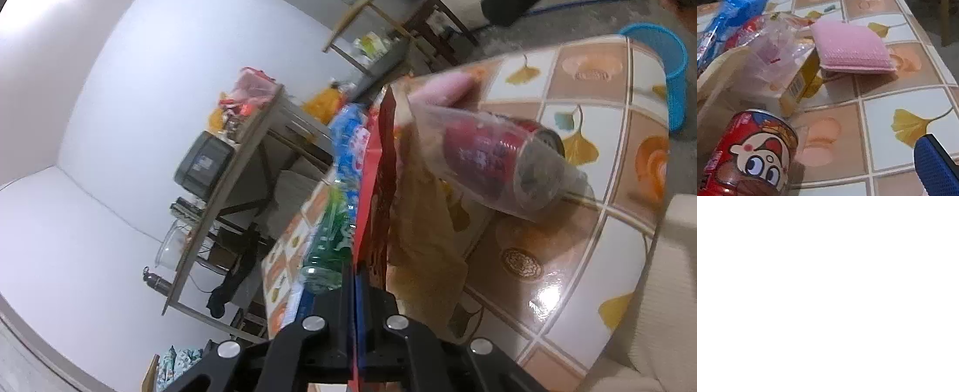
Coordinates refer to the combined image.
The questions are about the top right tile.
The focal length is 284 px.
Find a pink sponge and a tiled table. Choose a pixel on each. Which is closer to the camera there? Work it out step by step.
Pink sponge: at (850, 48), depth ≈ 30.3 cm
Tiled table: at (908, 128), depth ≈ 24.6 cm
Depths: 24.6 < 30.3
Closer: tiled table
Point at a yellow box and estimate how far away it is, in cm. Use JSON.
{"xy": [802, 82], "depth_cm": 31.8}
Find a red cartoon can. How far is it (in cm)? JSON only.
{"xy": [746, 170], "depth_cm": 17.7}
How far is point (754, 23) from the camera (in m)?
0.29
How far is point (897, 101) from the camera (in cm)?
27.9
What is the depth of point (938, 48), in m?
1.08
